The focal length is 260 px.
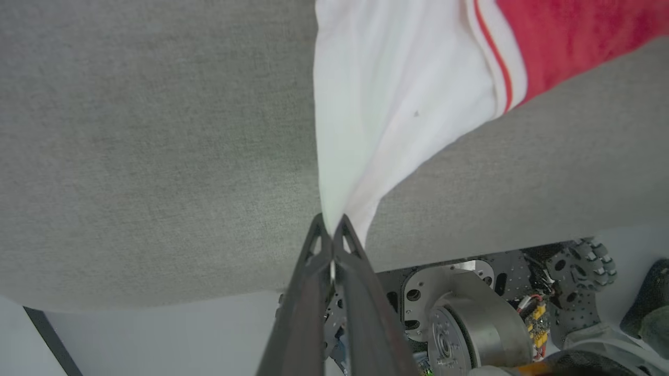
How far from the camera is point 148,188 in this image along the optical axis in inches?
6.39

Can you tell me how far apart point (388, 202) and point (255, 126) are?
3.89 inches

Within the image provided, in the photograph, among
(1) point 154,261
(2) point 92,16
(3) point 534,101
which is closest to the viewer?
(2) point 92,16

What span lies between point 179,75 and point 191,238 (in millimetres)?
108

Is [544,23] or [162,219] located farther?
[162,219]

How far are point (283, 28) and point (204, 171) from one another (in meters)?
0.094

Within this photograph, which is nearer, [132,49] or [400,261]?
[132,49]

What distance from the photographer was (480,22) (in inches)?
5.05

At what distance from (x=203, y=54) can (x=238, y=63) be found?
0.061 ft

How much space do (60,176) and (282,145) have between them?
0.470ft

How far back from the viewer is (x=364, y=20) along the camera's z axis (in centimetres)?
12.0

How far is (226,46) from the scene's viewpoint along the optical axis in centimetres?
13.3

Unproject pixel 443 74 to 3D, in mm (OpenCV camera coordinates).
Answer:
(57, -55, 131)

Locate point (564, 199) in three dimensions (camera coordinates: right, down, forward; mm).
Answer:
(174, 14, 187)

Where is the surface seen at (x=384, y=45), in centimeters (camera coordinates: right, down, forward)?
(2.5, -6.4, 12.0)

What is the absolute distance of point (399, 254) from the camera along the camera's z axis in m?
0.200

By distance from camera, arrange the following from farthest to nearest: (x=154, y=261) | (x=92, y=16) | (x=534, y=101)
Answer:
1. (x=154, y=261)
2. (x=534, y=101)
3. (x=92, y=16)

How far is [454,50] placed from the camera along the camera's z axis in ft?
0.427

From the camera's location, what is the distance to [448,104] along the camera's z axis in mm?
135

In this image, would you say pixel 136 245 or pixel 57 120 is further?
pixel 136 245

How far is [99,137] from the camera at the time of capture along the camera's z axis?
0.147 m

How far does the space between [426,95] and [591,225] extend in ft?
0.634

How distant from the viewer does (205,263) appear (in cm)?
19.0
